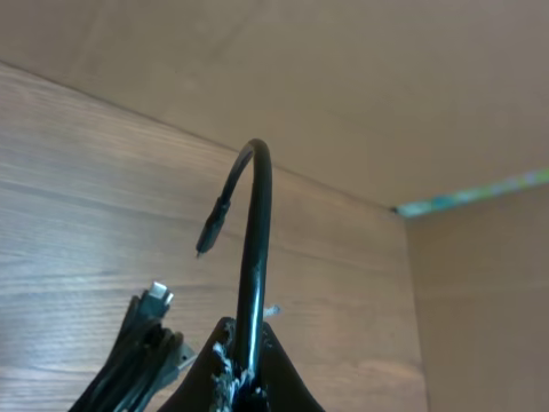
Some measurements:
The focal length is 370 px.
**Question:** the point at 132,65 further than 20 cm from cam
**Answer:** Yes.

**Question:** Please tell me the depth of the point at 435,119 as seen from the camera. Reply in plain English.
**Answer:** From the lens, the point at 435,119 is about 63.1 cm away.

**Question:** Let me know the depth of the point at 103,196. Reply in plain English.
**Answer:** The estimated depth of the point at 103,196 from the camera is 51.9 cm.

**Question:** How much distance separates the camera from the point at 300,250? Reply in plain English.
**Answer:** The image puts the point at 300,250 at a depth of 75.6 cm.

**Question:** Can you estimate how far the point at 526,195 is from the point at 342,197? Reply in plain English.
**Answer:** From the point at 342,197 to the point at 526,195 it is 39.8 cm.

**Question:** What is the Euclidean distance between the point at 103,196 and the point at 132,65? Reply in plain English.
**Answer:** A string stretched from the point at 103,196 to the point at 132,65 would measure 18.6 cm.

